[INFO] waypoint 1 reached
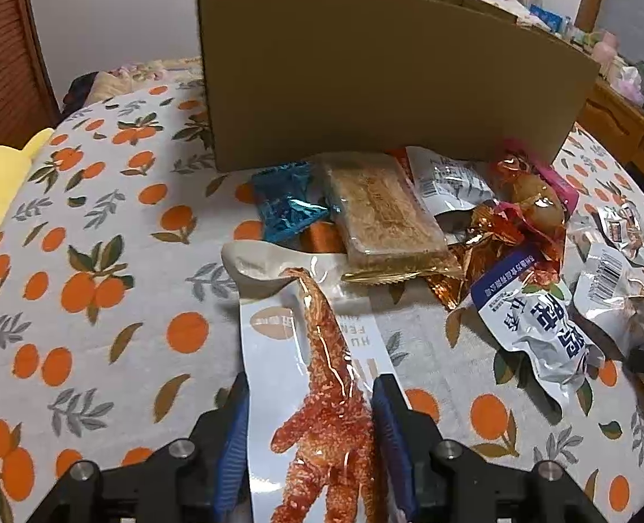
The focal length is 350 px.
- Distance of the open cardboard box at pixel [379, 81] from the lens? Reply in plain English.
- I'd say 187mm.
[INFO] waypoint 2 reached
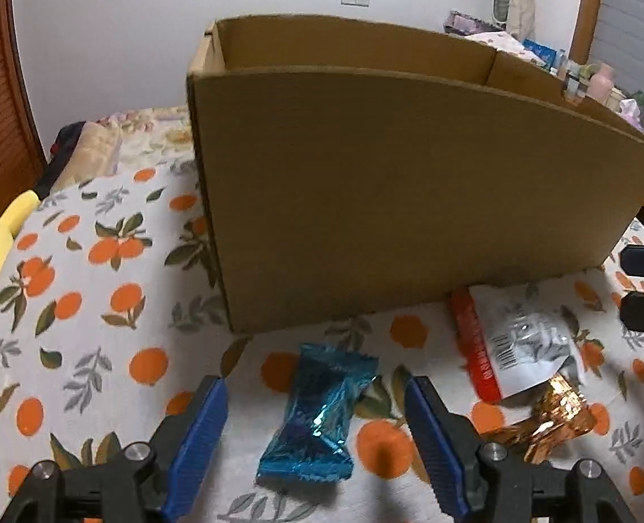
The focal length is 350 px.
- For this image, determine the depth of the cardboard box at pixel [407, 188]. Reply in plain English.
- The depth is 122mm.
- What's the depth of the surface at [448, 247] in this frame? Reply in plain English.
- About 154mm.
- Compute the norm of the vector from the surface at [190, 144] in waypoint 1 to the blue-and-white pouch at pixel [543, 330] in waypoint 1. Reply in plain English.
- Best guess: 261mm.
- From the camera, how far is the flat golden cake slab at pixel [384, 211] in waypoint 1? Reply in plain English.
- Close to 177mm.
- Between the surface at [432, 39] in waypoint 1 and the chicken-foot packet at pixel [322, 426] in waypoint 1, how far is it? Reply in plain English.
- Roughly 207mm in a straight line.
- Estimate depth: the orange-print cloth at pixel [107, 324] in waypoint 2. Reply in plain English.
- 160mm or so.
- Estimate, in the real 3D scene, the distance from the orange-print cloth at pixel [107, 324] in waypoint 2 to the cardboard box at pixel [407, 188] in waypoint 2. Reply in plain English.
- Straight line: 162mm.
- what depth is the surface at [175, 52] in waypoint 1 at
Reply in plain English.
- Maybe 1617mm.
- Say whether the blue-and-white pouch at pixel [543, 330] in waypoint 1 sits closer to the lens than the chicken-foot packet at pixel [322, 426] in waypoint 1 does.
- no
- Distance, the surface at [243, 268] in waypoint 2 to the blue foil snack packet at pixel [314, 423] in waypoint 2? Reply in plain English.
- Around 64mm.
